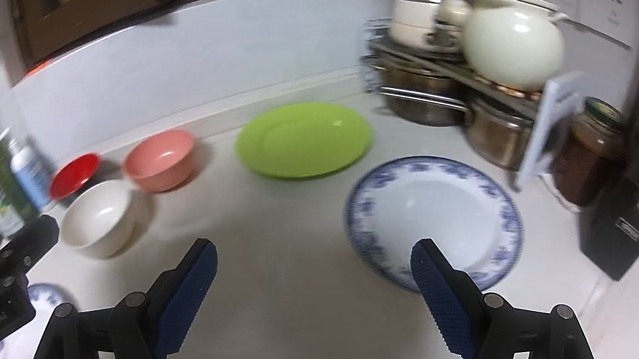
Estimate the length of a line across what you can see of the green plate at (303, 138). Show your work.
Physical size ≈ 21.7 cm
Edges: (236, 146), (371, 134)
Apparent size = √((371 - 236)² + (146 - 134)²) = 136 px
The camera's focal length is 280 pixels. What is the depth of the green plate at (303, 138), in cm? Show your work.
Depth = focal length · physical size / apparent size = 280 · 21.7 / 136 = 44.7 cm
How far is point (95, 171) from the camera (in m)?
0.349
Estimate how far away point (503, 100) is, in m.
0.297
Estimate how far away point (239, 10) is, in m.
0.428
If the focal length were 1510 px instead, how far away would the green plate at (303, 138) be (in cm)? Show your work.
Depth = focal length · physical size / apparent size = 1510 · 21.7 / 136 = 240.9 cm
